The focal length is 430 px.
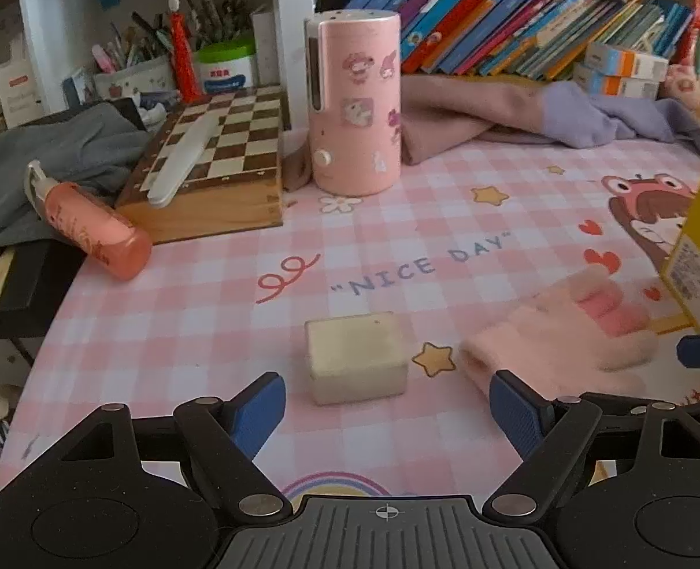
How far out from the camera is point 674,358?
231mm

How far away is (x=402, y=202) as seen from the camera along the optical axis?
380 mm

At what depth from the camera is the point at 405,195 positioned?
38.7 centimetres

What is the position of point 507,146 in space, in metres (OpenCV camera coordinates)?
(0.182, -0.162, 0.463)

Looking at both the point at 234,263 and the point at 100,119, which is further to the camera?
the point at 100,119

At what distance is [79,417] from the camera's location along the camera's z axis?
228mm

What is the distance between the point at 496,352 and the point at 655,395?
115 millimetres

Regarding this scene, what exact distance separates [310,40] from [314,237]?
0.160m

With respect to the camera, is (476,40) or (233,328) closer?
(233,328)

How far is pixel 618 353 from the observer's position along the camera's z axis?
0.231 meters

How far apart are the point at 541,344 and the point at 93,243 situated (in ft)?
1.068

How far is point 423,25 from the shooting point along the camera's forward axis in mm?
504

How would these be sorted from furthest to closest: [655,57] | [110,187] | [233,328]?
1. [655,57]
2. [110,187]
3. [233,328]

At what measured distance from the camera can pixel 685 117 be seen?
1.548ft

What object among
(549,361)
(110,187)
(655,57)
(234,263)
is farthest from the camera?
(655,57)

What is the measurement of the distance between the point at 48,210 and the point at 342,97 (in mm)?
271

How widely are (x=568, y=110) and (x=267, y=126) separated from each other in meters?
0.350

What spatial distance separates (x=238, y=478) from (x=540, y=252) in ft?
1.017

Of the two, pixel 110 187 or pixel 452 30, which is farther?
pixel 452 30

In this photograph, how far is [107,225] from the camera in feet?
0.979

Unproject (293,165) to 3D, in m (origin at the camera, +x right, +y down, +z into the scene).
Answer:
(-0.057, -0.117, 0.414)

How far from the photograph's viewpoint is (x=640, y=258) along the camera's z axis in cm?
30.8

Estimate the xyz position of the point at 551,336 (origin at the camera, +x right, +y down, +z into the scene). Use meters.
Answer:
(0.119, 0.032, 0.237)
